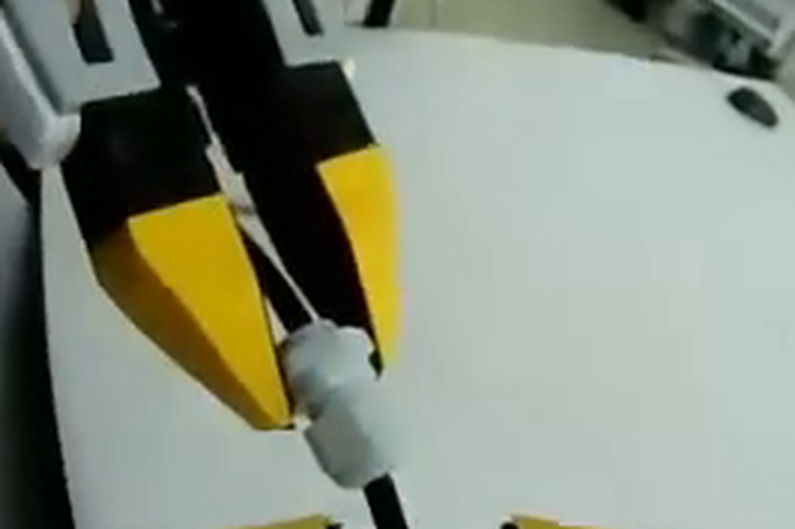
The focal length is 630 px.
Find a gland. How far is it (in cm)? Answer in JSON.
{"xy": [333, 387], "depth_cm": 11.4}
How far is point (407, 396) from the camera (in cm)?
35.1
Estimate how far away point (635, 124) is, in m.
0.696
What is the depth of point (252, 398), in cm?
11.0
